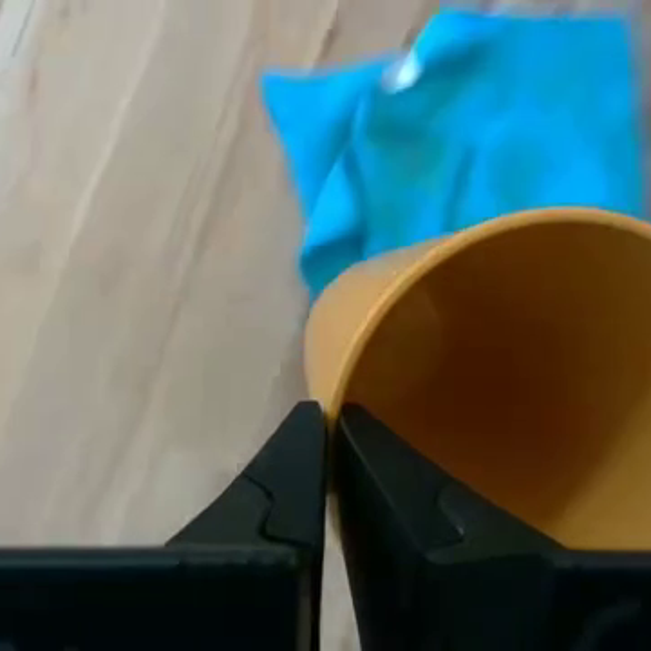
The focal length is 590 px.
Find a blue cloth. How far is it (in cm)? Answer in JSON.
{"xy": [507, 134], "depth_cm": 33.2}
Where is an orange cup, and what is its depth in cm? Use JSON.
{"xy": [539, 337], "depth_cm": 15.3}
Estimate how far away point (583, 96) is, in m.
0.336
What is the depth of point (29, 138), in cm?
33.4
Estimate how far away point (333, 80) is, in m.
0.338
